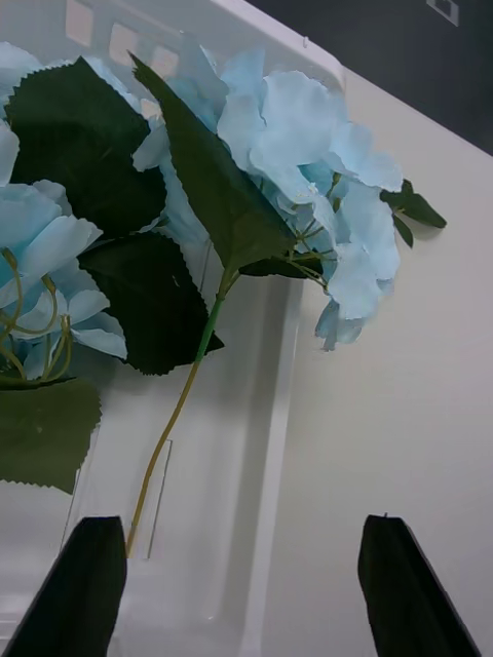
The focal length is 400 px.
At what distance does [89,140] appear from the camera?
0.670 feet

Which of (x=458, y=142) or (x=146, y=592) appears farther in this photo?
(x=458, y=142)

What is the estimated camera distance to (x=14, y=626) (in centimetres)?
20.7

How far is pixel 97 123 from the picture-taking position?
0.204 metres

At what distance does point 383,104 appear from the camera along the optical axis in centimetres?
45.1

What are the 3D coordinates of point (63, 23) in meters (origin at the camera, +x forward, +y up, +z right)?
(0.229, 0.176, -0.104)

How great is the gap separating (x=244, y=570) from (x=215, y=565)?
2.4cm

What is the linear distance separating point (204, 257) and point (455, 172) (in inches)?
14.21

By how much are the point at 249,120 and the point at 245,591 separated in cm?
25.9

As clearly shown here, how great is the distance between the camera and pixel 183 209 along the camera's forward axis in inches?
9.61

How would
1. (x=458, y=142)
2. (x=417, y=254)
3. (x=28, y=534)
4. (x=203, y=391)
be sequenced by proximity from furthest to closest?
(x=458, y=142)
(x=417, y=254)
(x=203, y=391)
(x=28, y=534)

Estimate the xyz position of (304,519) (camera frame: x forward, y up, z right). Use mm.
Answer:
(304, -145, 46)

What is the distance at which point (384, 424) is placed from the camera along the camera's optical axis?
1.164 feet

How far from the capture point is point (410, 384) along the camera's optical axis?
378mm

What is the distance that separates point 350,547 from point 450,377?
19.5 cm

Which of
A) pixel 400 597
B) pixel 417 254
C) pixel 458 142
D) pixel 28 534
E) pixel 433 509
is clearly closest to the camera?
pixel 400 597

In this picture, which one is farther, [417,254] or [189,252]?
[417,254]

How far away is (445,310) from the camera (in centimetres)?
41.9

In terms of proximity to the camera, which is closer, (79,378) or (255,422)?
(79,378)

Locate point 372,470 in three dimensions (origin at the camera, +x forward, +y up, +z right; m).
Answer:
(0.339, -0.120, 0.108)

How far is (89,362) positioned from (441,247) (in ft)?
1.245

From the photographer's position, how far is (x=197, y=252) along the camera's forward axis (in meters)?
0.300

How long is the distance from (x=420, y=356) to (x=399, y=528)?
318 mm
